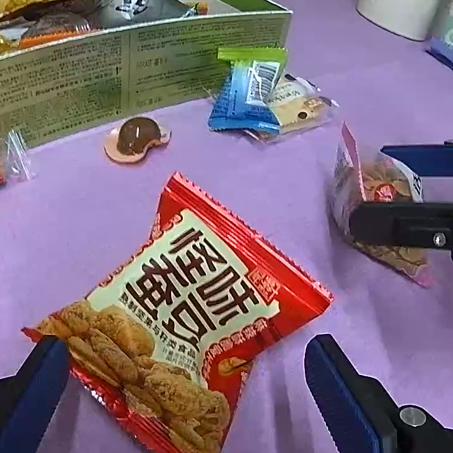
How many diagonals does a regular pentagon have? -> A regular pentagon has five diagonals.
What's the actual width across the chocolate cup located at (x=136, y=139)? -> 3.8 centimeters
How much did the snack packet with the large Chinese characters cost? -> Can't tell from the photo.
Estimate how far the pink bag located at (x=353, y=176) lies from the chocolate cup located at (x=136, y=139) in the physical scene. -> 12.6 centimeters
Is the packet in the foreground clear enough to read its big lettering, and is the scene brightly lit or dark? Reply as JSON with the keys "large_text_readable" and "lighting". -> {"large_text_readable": true, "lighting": "bright"}
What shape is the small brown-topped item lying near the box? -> It has a rounded, dome-like brown top on a pale base with a small tab sticking out to one side.
